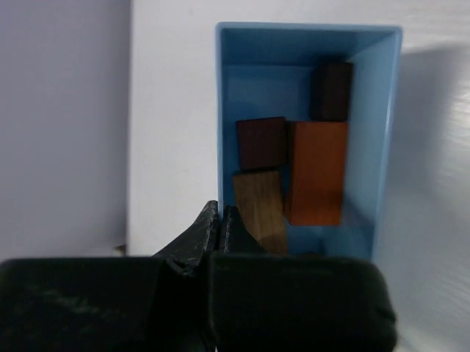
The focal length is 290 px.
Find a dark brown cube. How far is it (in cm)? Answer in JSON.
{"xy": [261, 143], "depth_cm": 16.1}
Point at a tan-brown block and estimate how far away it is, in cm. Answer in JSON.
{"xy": [261, 206], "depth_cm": 16.7}
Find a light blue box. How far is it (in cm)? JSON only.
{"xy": [308, 30], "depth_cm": 11.9}
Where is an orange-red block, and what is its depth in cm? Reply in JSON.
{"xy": [317, 172], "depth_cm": 15.6}
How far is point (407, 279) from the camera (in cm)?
16.5
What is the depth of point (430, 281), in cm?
15.6
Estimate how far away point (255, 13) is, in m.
0.23
